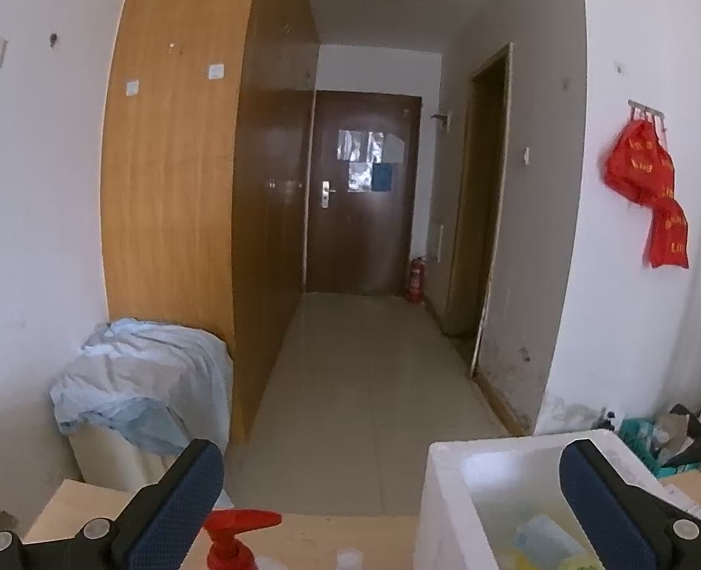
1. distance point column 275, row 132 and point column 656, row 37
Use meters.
1.929m
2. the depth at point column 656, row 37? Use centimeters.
The camera is 108.3cm from point column 656, row 37.
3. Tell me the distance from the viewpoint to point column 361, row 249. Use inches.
Somewhere near 154.8in.
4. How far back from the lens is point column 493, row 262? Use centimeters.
It's roughly 213.9cm from the lens.
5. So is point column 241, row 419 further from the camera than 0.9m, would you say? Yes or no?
yes
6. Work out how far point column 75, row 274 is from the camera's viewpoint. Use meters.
It's 1.241m away.
